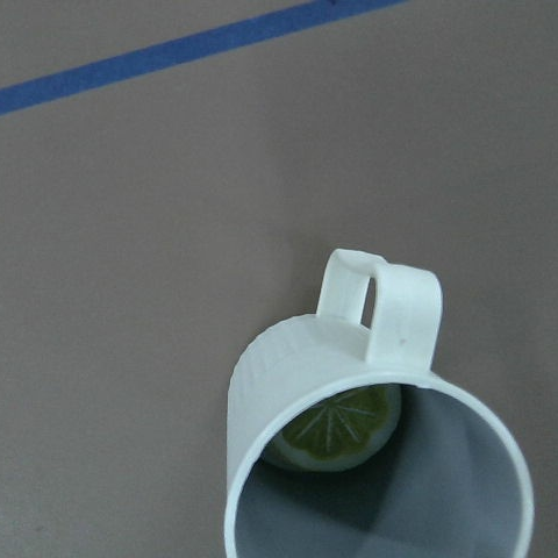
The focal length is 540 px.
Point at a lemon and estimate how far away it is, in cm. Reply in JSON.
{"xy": [342, 430], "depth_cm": 21.7}
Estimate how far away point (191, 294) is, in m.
0.231
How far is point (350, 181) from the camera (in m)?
0.226
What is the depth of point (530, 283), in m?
0.233
